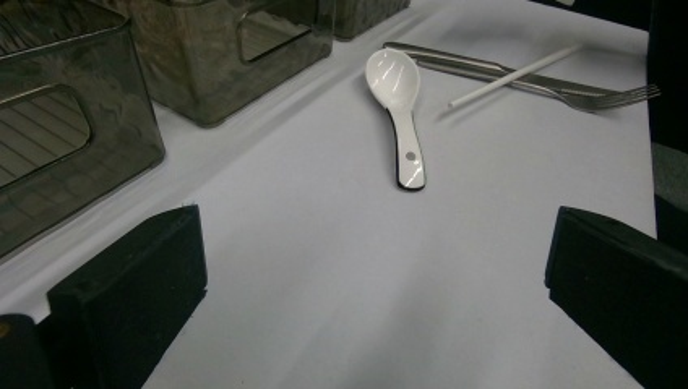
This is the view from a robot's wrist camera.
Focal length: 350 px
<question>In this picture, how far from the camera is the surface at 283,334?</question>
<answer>5.7 in</answer>
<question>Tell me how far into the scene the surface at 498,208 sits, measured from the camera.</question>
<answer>8.1 in</answer>
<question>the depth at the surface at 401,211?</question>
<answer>7.8 in</answer>
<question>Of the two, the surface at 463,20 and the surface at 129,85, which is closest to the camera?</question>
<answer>the surface at 129,85</answer>
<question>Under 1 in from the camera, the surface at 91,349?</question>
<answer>no</answer>
